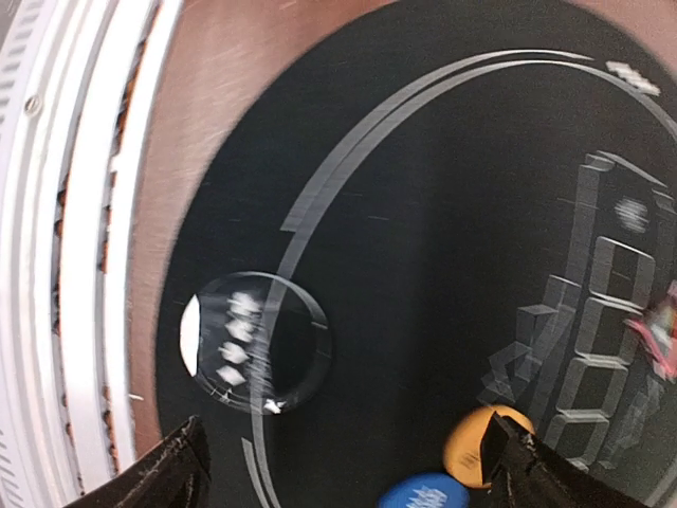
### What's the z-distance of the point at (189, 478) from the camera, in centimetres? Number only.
7.8

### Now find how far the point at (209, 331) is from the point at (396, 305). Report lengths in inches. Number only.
3.3

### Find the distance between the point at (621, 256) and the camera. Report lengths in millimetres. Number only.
171

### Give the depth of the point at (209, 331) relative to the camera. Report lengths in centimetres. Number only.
14.8

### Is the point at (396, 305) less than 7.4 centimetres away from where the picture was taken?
Nope.

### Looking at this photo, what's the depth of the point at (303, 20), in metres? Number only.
0.151

